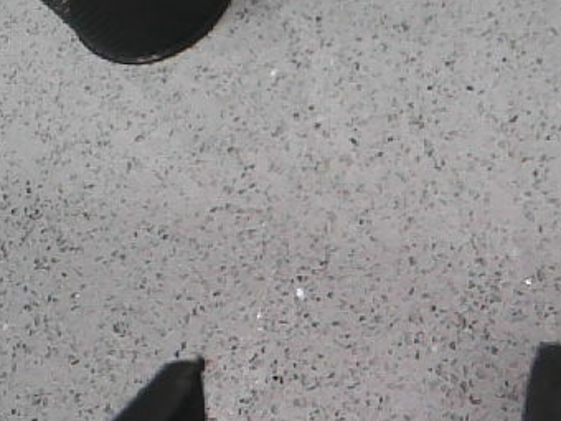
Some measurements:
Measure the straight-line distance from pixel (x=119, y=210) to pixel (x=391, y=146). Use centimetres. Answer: Approx. 11.6 cm
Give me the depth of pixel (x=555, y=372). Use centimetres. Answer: Approx. 10.1 cm
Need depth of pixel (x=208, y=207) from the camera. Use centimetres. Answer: Approx. 32.9 cm
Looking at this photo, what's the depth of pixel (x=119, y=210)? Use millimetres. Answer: Approx. 343 mm
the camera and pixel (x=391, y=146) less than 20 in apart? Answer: Yes
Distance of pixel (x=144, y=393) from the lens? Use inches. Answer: Approx. 4.0 in
